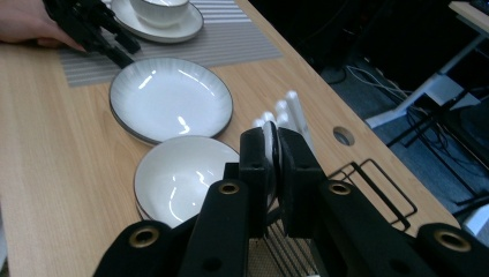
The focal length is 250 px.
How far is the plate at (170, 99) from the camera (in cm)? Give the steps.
Real size ≈ 17.6 cm
Opposite edges: (111, 106), (228, 91)
Size in pixels = √((228 − 111)² + (106 − 91)²) = 118 px
Depth = focal length × real size ÷ size in pixels = 250 × 17.6 ÷ 118 = 37.3 cm
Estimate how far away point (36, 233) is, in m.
0.257
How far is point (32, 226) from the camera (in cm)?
25.9
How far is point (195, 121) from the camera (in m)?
0.391
